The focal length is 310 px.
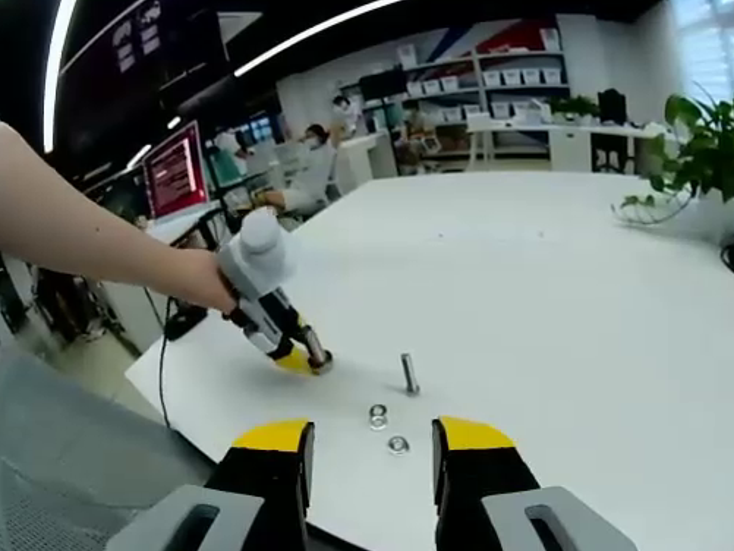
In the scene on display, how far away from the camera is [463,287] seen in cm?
48.5

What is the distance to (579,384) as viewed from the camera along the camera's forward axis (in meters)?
0.268

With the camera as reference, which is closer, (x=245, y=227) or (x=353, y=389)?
(x=245, y=227)

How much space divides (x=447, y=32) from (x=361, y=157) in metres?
2.986

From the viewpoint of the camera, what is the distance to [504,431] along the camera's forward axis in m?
0.255

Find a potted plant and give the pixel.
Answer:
(725, 154)

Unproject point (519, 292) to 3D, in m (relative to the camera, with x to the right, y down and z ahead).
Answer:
(0.234, 0.024, 0.437)

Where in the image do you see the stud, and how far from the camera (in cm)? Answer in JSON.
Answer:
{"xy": [410, 372], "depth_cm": 31.1}

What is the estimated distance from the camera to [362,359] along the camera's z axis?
398 mm

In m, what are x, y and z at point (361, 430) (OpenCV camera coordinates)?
(-0.006, 0.165, 0.302)

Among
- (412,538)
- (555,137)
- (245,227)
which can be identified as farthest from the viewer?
(555,137)

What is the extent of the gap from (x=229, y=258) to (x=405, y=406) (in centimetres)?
24.1

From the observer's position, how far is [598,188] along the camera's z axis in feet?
2.443

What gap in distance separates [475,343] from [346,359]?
0.562 feet

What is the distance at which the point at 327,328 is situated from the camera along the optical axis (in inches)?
18.73

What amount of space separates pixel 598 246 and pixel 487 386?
40.4cm

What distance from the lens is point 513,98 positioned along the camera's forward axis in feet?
13.035

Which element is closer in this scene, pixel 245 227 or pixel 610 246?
pixel 245 227

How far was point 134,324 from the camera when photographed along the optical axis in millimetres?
1790

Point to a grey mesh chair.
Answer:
(59,491)
